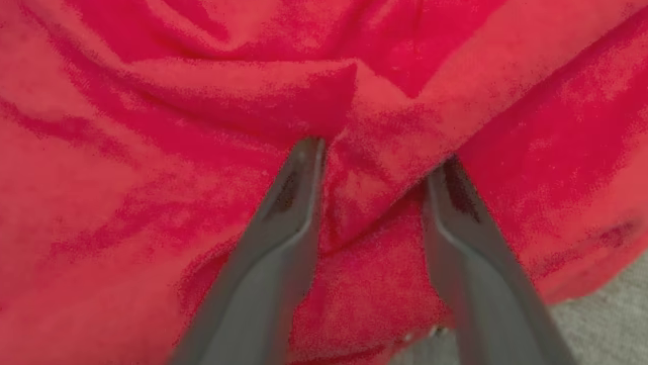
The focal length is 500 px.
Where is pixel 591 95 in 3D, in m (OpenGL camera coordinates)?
(0.063, 0.020, -0.110)

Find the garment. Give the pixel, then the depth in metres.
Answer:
(116,31), 0.115 metres

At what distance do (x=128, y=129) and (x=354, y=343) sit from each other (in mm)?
70

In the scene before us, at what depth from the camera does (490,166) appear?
4.34 inches

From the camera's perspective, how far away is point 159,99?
11.6 centimetres

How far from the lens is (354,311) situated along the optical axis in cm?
10.4

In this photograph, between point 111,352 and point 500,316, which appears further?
point 111,352

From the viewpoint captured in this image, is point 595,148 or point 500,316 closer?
point 500,316

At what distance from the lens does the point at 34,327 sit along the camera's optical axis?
0.356 feet

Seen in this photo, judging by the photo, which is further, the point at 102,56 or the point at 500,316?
the point at 102,56

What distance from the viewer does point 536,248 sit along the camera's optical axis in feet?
0.332

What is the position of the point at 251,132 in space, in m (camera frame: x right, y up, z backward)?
(-0.016, 0.012, -0.113)

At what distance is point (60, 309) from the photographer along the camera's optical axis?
10.9 centimetres

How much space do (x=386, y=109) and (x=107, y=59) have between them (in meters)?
0.065

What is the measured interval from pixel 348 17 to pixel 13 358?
10.1 centimetres

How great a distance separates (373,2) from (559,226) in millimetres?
64

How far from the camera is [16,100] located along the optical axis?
120 millimetres

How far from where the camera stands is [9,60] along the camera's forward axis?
0.121m
